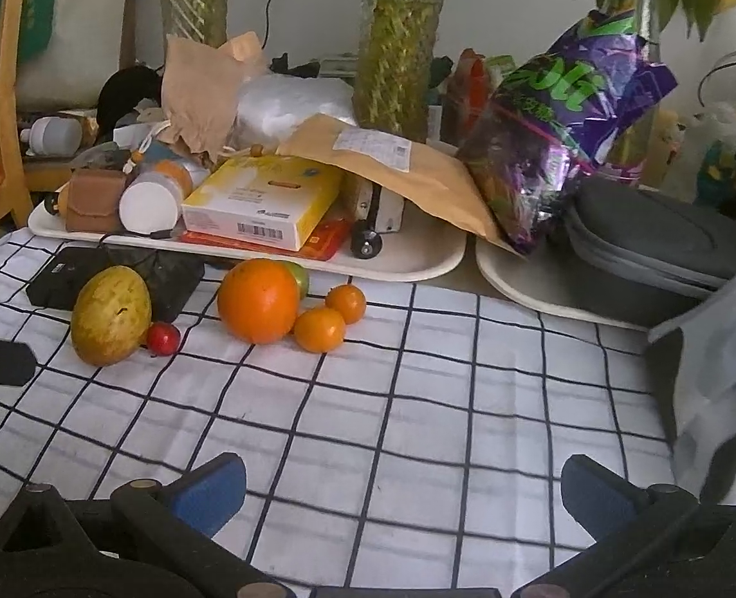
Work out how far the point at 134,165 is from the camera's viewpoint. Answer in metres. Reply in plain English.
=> Somewhere near 0.376 m.
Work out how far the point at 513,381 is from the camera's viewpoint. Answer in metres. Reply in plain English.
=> Somewhere near 0.285 m.
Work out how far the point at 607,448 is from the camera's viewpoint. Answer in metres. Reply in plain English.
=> Somewhere near 0.243 m.
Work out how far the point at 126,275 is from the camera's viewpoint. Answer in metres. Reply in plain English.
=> Somewhere near 0.274 m.
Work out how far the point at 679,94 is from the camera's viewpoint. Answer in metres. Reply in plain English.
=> Somewhere near 0.753 m.
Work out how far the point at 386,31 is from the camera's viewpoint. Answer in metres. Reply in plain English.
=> Somewhere near 0.399 m.
